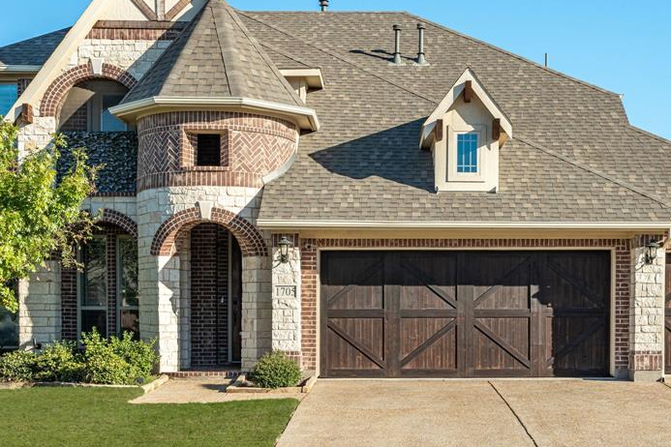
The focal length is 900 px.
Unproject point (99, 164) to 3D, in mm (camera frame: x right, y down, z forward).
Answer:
(-4759, -1189, 18358)

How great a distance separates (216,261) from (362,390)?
432 centimetres

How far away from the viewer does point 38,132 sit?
19159 millimetres

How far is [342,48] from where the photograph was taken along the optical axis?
22.7 m

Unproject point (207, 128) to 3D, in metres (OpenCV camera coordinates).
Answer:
(-2.43, -1.82, 17.22)

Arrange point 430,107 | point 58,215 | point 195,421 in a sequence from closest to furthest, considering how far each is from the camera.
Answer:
point 195,421, point 58,215, point 430,107

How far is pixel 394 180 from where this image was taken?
1745 cm

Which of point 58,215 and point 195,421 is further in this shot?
point 58,215

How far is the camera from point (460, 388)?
1608cm

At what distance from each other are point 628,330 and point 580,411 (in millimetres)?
3606

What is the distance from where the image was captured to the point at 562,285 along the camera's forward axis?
17.2 meters

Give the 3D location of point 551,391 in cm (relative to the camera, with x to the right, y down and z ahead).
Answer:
(380, 296, 1566)

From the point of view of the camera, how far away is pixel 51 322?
60.9 ft

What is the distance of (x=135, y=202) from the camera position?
59.8ft

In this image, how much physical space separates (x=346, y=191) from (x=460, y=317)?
3.30m

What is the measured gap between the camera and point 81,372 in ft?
56.3

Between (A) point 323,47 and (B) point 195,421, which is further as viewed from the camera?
(A) point 323,47

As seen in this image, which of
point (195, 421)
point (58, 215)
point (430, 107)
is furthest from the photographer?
point (430, 107)

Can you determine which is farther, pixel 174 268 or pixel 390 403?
pixel 174 268

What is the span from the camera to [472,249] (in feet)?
56.3

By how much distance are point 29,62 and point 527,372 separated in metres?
12.6

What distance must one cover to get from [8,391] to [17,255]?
298 centimetres

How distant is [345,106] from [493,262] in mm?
4914
